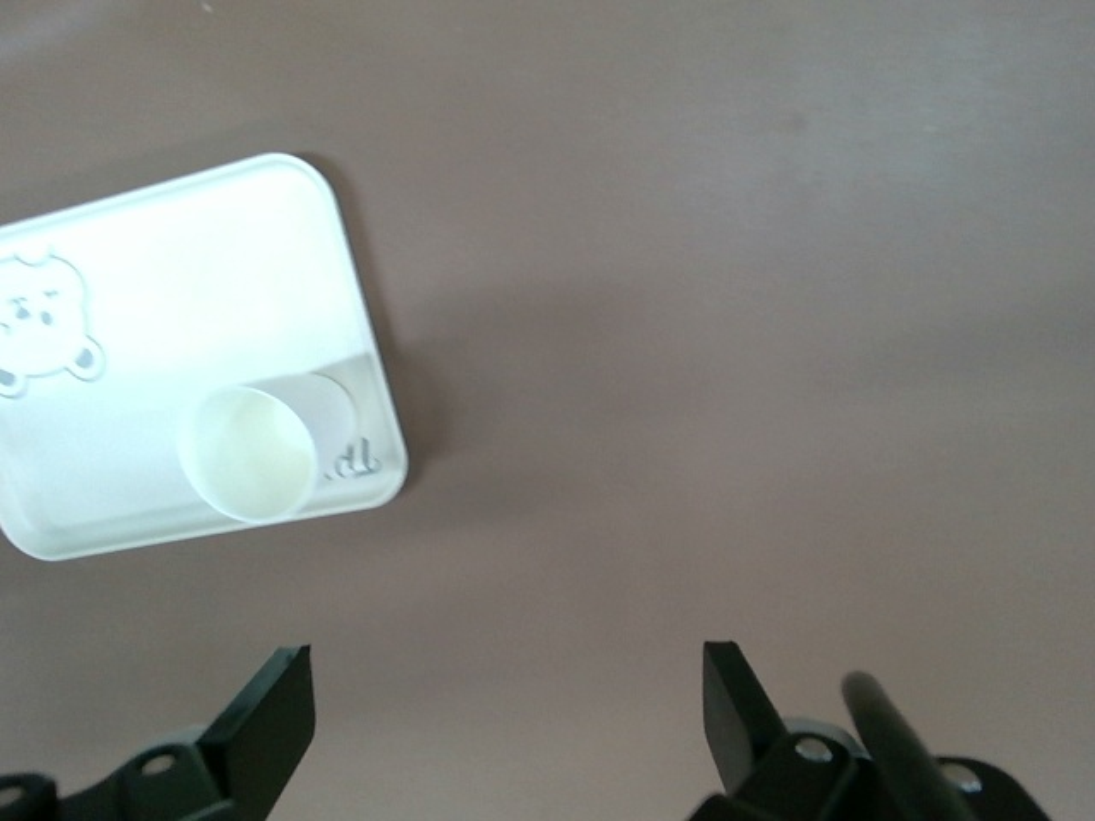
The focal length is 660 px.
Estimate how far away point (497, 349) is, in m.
0.401
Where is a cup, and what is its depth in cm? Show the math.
Pixel: (257, 443)
Edges: (182, 465), (352, 436)
Apparent span = √((352 - 182)² + (465 - 436)²) = 172 px
Real span ≈ 9.6 cm
Depth = focal length · real span / apparent span = 660 · 9.6 / 172 = 36.8 cm
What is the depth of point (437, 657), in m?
0.461
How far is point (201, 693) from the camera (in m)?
0.494
